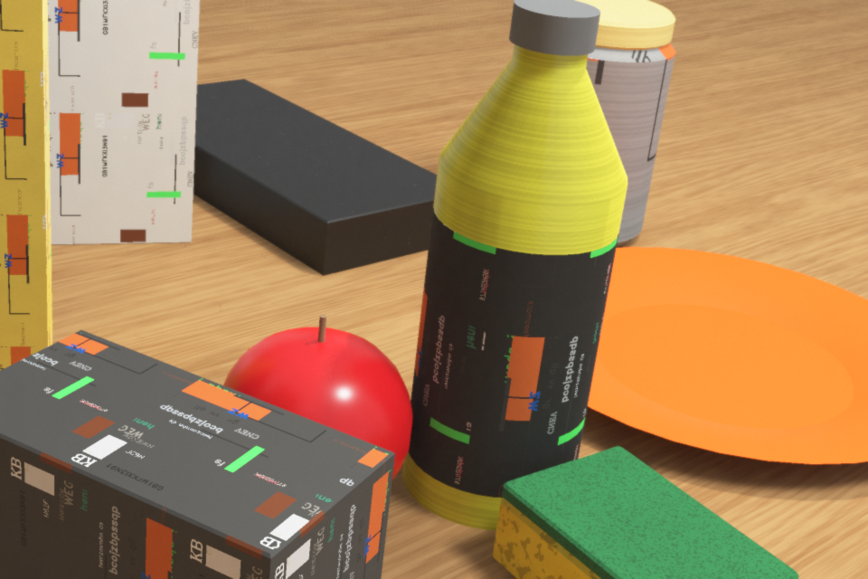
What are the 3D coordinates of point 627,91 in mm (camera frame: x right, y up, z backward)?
(106, 108, -723)

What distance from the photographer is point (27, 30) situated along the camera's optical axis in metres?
0.491

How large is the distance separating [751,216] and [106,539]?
0.571 metres

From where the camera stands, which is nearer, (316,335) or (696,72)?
(316,335)

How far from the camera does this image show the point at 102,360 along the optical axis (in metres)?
0.427

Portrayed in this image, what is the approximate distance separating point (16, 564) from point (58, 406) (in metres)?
0.049

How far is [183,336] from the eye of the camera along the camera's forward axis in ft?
2.027

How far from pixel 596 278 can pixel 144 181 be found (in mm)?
308

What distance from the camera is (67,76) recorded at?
65.7 cm

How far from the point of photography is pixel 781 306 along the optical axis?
0.703 meters

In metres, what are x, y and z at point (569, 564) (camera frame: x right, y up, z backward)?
(0.046, -0.093, -0.450)

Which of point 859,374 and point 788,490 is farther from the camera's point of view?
point 859,374

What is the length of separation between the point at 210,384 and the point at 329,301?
25.0cm

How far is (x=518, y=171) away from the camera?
0.449m

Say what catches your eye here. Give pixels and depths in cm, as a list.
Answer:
- plate [734, 356]: 65.3 cm

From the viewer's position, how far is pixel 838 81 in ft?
3.901

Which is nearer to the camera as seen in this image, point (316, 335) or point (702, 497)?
point (316, 335)

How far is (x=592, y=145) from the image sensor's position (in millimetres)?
456
